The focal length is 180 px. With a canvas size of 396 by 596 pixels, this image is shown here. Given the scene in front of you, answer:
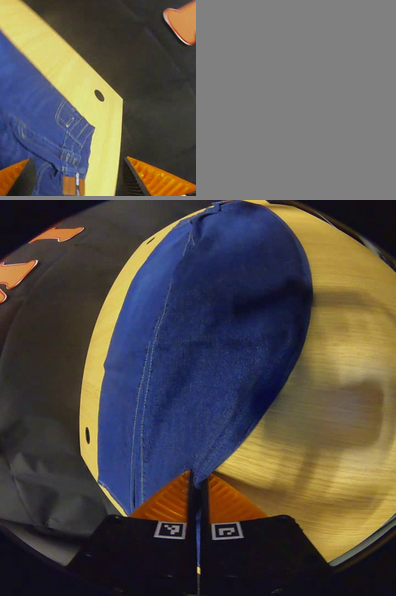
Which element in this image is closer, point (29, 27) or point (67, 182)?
point (67, 182)

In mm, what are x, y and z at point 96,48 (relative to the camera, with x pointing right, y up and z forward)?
(-3, 213, 645)

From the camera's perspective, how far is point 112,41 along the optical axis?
1.989ft

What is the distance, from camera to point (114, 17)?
0.539m

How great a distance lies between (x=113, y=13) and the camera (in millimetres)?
530

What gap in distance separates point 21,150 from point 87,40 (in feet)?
1.657

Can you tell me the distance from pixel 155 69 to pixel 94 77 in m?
0.246

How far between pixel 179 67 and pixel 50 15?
0.543 m

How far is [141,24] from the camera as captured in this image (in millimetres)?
535

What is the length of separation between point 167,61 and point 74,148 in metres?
0.475

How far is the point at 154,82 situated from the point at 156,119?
0.174 metres

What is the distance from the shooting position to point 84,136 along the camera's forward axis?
1.434 feet

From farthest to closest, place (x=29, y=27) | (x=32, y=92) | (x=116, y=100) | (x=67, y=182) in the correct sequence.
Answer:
(x=116, y=100) > (x=29, y=27) > (x=32, y=92) > (x=67, y=182)

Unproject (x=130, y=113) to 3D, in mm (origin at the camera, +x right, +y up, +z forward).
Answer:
(145, -80, 785)

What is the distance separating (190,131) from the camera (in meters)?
0.616

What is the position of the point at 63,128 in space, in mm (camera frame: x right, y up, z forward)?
(-79, -82, 398)

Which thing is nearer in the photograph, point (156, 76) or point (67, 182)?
point (67, 182)

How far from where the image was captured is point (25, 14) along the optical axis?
0.579 m

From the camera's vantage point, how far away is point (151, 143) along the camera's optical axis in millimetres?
705

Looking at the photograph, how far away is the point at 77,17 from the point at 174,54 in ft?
1.271

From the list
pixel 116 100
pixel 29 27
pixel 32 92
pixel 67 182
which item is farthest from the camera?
pixel 116 100

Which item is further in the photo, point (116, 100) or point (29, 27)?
point (116, 100)

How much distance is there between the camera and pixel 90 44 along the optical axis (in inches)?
25.10
